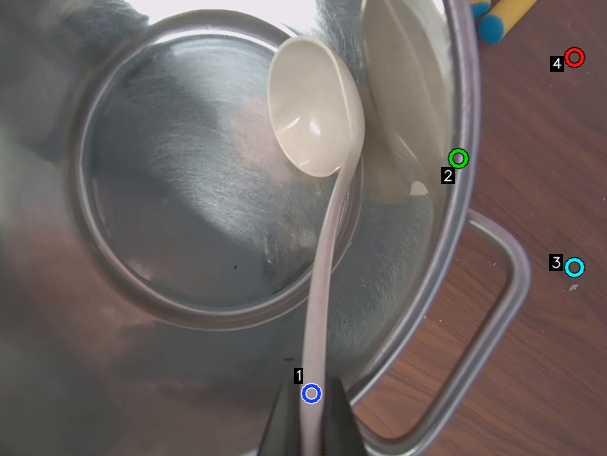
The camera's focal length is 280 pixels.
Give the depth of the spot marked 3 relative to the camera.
29.7 centimetres

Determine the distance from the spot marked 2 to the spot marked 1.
9.6 centimetres

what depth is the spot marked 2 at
11.3 centimetres

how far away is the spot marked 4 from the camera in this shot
28.9 centimetres

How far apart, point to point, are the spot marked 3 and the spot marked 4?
19.6 centimetres

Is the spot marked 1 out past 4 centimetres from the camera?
Yes

